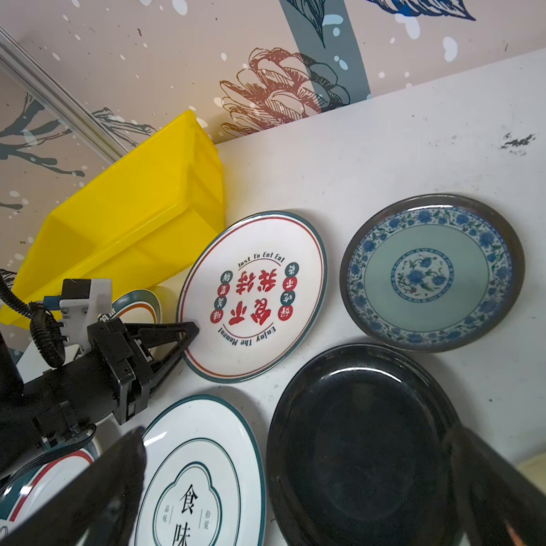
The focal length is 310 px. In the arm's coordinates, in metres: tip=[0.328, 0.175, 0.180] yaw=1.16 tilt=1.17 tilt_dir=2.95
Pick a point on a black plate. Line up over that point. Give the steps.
Black plate: pixel (357, 463)
Where the gripper would land: (408, 488)
Error right in the image ≈ -0.035 m
Error up in the image ≈ 0.015 m
Image right, in the arm's axes = (cos(yaw), sin(yaw)) = (cos(1.16), sin(1.16)) = (0.399, 0.917)
Image up, in the arm's axes = (-sin(yaw), cos(yaw)) = (-0.917, 0.399)
Move = error right · image right + error up · image up = -0.035 · (0.399, 0.917) + 0.015 · (-0.917, 0.399) = (-0.028, -0.026) m
Target = tip + move = (0.328, 0.175) + (-0.028, -0.026) = (0.300, 0.149) m
Distance to move = √((-0.028)² + (-0.026)²) = 0.038 m
Lined up before the move (within 0.02 m)? 0.038 ≥ 0.02, so no
